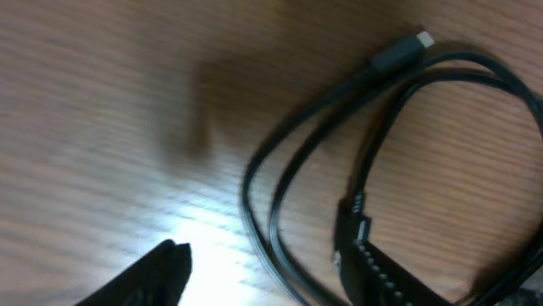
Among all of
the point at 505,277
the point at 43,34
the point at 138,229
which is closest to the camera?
the point at 43,34

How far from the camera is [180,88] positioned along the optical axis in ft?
0.39

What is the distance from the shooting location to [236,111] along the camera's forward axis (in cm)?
12.4

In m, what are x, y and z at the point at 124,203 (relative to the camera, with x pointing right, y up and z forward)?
(-0.064, -0.022, 0.127)

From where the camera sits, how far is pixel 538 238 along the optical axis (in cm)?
16.1

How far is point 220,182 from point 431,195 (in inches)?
4.05

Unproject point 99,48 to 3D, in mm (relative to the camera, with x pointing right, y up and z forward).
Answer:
(-66, 40, 111)

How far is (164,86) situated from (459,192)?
14.7 centimetres

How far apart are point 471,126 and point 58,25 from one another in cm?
17.9

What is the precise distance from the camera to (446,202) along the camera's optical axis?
14.9cm

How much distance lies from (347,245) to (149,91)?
11.1 cm

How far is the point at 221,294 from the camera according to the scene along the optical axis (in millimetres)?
145

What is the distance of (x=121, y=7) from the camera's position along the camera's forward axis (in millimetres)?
109

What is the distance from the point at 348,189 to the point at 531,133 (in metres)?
0.10

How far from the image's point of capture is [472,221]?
153 millimetres

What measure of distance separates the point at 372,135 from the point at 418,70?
0.03 meters

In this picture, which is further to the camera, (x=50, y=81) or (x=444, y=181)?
(x=444, y=181)

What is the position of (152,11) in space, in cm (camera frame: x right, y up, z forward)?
(-4.5, 5.3, 11.1)

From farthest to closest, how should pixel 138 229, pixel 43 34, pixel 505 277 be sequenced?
pixel 505 277 > pixel 138 229 > pixel 43 34

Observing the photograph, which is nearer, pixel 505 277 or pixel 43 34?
pixel 43 34

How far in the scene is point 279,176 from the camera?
134mm

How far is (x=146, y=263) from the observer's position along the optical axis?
0.246 feet

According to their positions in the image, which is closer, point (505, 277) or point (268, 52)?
point (268, 52)
